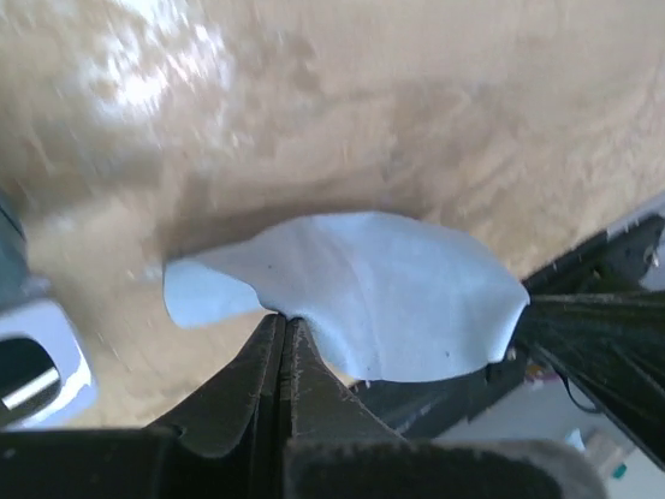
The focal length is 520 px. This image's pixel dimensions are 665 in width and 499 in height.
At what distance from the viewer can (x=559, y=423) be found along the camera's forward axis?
56.8 centimetres

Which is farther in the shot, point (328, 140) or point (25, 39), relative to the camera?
point (328, 140)

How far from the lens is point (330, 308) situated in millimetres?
154

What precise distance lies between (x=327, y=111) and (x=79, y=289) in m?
0.12

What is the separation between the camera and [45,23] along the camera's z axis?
0.459 feet

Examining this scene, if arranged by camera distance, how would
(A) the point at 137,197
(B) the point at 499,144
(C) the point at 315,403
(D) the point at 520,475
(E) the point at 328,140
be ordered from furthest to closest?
(B) the point at 499,144, (E) the point at 328,140, (A) the point at 137,197, (C) the point at 315,403, (D) the point at 520,475

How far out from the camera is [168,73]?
16.6 centimetres

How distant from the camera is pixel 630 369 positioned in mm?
192

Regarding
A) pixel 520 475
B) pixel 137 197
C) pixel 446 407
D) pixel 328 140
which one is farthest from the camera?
pixel 446 407

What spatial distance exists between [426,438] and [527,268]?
0.15 meters

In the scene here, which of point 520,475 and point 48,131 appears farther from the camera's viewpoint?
point 48,131

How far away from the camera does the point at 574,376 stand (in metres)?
0.20

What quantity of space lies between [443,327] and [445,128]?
0.349ft

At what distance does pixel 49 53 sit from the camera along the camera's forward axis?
0.14 metres

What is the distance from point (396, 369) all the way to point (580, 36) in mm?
212

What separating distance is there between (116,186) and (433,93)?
0.476 ft

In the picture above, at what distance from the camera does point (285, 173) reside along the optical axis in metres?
0.21

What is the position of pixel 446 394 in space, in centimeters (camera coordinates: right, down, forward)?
(8.4, 10.7, 38.5)

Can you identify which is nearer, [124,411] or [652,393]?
[652,393]

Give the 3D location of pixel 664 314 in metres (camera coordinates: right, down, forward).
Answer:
(0.115, 0.022, 0.182)

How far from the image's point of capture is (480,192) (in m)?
0.30

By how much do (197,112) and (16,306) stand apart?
8.7 cm

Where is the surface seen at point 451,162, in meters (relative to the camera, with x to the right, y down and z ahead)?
(0.061, -0.045, 0.269)
